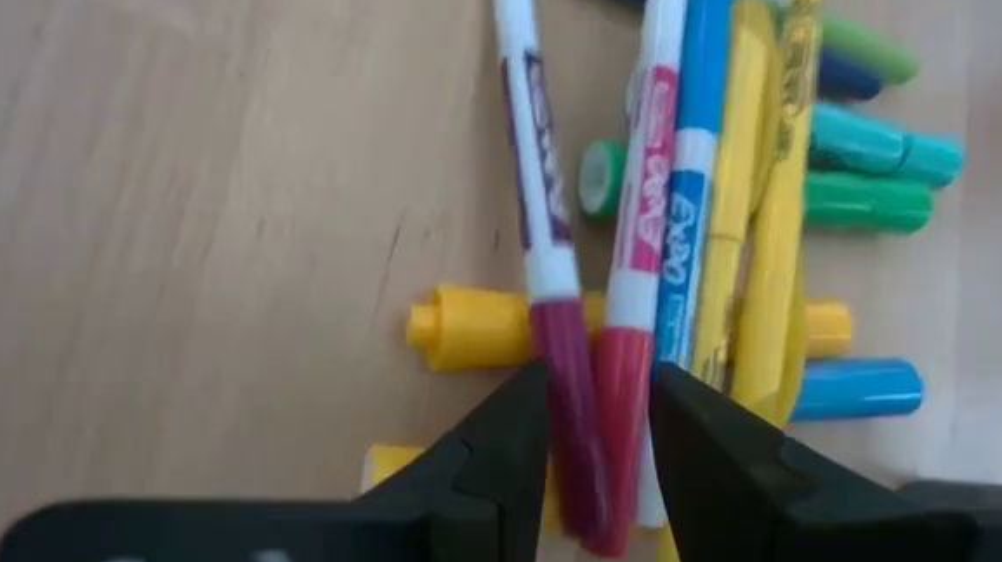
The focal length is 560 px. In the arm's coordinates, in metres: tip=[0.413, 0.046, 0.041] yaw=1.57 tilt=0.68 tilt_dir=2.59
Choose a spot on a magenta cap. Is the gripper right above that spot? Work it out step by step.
Magenta cap: at (563, 410)
Where the gripper would land: (586, 403)
Gap right in the picture ≈ -0.005 m
Gap up in the picture ≈ -0.002 m
Picture right, in the arm's axes = (cos(yaw), sin(yaw)) = (cos(1.57), sin(1.57)) = (0.001, 1.000)
Picture up, in the arm's axes = (-sin(yaw), cos(yaw)) = (-1.000, 0.001)
Move = gap right × picture right + gap up × picture up = -0.005 × (0.001, 1.000) + (-0.002) × (-1.000, 0.001) = (0.002, -0.005) m
Target = tip + move = (0.413, 0.046) + (0.002, -0.005) = (0.415, 0.041) m
Length of the move = √(0.002² + (-0.005)²) = 0.005 m
Lined up (within 0.02 m)? 0.005 < 0.02, so yes
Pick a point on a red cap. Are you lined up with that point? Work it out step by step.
Red cap: at (622, 401)
Where the gripper would land: (586, 403)
Gap right in the picture ≈ 0.008 m
Gap up in the picture ≈ 0.000 m
Picture right, in the arm's axes = (cos(yaw), sin(yaw)) = (cos(1.57), sin(1.57)) = (0.001, 1.000)
Picture up, in the arm's axes = (-sin(yaw), cos(yaw)) = (-1.000, 0.001)
Move = gap right × picture right + gap up × picture up = 0.008 × (0.001, 1.000) + 0.000 × (-1.000, 0.001) = (0.000, 0.008) m
Target = tip + move = (0.413, 0.046) + (0.000, 0.008) = (0.413, 0.054) m
Length of the move = √(0.000² + 0.008²) = 0.008 m
Lined up (within 0.02 m)? 0.008 < 0.02, so yes
